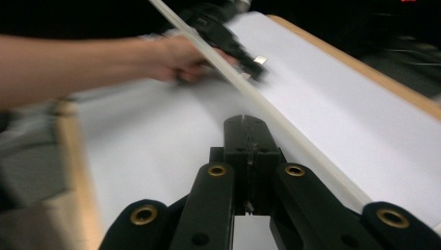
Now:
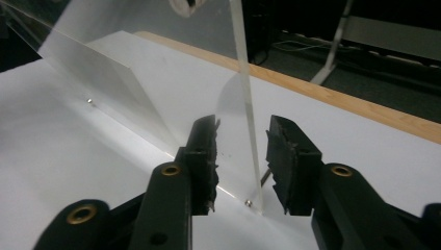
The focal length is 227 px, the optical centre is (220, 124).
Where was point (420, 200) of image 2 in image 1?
out of view
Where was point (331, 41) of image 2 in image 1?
out of view
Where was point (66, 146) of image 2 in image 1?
[217, 122]
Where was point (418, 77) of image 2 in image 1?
out of view
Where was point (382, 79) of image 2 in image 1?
out of view
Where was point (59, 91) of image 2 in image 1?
hidden
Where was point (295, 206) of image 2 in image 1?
on the gripper
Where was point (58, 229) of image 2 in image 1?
on the gripper
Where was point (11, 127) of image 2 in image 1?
[172, 89]
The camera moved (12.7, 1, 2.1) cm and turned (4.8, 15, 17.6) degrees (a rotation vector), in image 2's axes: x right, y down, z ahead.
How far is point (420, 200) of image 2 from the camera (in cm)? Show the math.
Match in image 1: out of view, so can't triangulate
Estimated depth ≈ 25.3 cm
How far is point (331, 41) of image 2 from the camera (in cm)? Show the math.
Match in image 1: out of view, so can't triangulate
Estimated depth ≈ 187.8 cm
